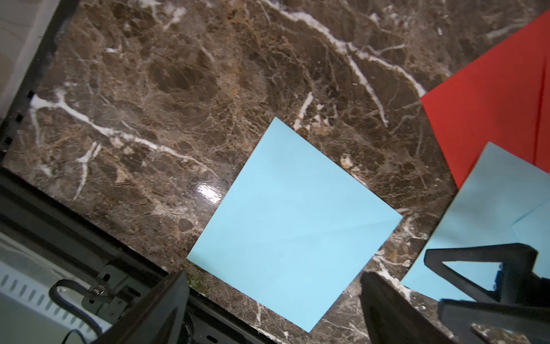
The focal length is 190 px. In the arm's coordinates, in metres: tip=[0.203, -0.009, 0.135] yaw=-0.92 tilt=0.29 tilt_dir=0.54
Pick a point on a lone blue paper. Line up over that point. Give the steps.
Lone blue paper: pixel (294, 220)
Going straight down, the gripper lands at: (269, 197)
Error right in the image ≈ 0.029 m
Error up in the image ≈ -0.027 m
Image right, in the arm's axes = (cos(yaw), sin(yaw)) = (cos(-0.92), sin(-0.92)) = (0.606, -0.796)
Image up, in the arm's axes = (-sin(yaw), cos(yaw)) = (0.796, 0.606)
Move = error right × image right + error up × image up = 0.029 × (0.606, -0.796) + (-0.027) × (0.796, 0.606) = (-0.004, -0.039) m
New position = tip + move = (0.203, -0.009) + (-0.004, -0.039) = (0.199, -0.048) m
Length of the move = √((-0.004)² + (-0.039)²) = 0.039 m
Lined up to begin with (within 0.02 m)? 0.039 ≥ 0.02, so no
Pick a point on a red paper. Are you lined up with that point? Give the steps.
Red paper: pixel (491, 104)
Going straight down, the gripper lands at: (269, 197)
Error right in the image ≈ 0.240 m
Error up in the image ≈ 0.095 m
Image right, in the arm's axes = (cos(yaw), sin(yaw)) = (cos(-0.92), sin(-0.92)) = (0.606, -0.796)
Image up, in the arm's axes = (-sin(yaw), cos(yaw)) = (0.796, 0.606)
Move = error right × image right + error up × image up = 0.240 × (0.606, -0.796) + 0.095 × (0.796, 0.606) = (0.221, -0.133) m
New position = tip + move = (0.203, -0.009) + (0.221, -0.133) = (0.424, -0.142) m
Length of the move = √(0.221² + (-0.133)²) = 0.258 m
Lined up (within 0.02 m)? 0.258 ≥ 0.02, so no
